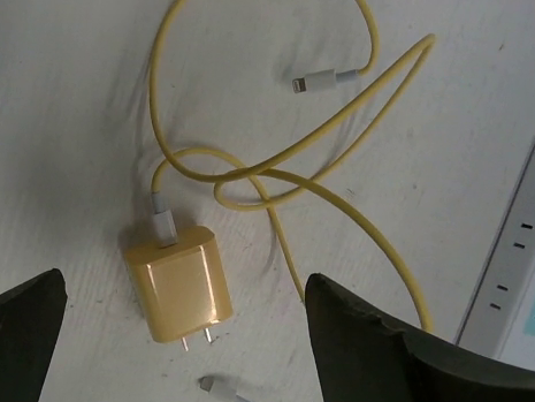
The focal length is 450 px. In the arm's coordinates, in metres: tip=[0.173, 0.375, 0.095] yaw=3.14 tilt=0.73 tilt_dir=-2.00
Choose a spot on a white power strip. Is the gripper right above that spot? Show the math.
White power strip: at (518, 318)
Where the gripper would land: (134, 231)
Gap right in the picture ~ 0.235 m
Gap up in the picture ~ -0.067 m
Picture right, in the arm's axes = (cos(yaw), sin(yaw)) = (cos(3.14), sin(3.14)) = (-1.000, 0.002)
Picture up, in the arm's axes = (-sin(yaw), cos(yaw)) = (-0.002, -1.000)
Move = gap right * picture right + gap up * picture up = 0.235 * (-1.000, 0.002) + (-0.067) * (-0.002, -1.000) = (-0.235, 0.067) m
New position = tip + move = (0.173, 0.375) + (-0.235, 0.067) = (-0.062, 0.442) m
Distance to move = sqrt((-0.235)**2 + 0.067**2) = 0.244 m
Lined up (within 0.02 m)? 0.244 >= 0.02, so no
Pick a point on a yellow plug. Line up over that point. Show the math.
Yellow plug: at (181, 283)
Where the gripper would land: (134, 231)
Gap right in the picture ~ 0.016 m
Gap up in the picture ~ -0.021 m
Picture right, in the arm's axes = (cos(yaw), sin(yaw)) = (cos(3.14), sin(3.14)) = (-1.000, 0.002)
Picture up, in the arm's axes = (-sin(yaw), cos(yaw)) = (-0.002, -1.000)
Move = gap right * picture right + gap up * picture up = 0.016 * (-1.000, 0.002) + (-0.021) * (-0.002, -1.000) = (-0.016, 0.021) m
New position = tip + move = (0.173, 0.375) + (-0.016, 0.021) = (0.157, 0.396) m
Distance to move = sqrt((-0.016)**2 + 0.021**2) = 0.026 m
Lined up already (within 0.02 m)? 0.026 >= 0.02, so no
